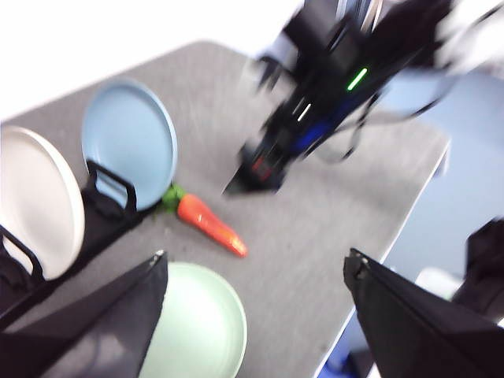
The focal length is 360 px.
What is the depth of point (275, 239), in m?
0.595
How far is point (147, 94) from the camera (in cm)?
54.8
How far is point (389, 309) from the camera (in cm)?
9.9
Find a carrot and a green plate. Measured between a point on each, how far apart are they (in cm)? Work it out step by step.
Carrot: pixel (209, 223), depth ≈ 57.3 cm
Green plate: pixel (201, 326), depth ≈ 47.5 cm
Offset in the image plane ≈ 12.7 cm
Depth offset = 57.3 − 47.5 = 9.8 cm
Total distance = √(offset in the image plane² + depth offset²) = √(12.7² + 9.8²) = 16.0 cm
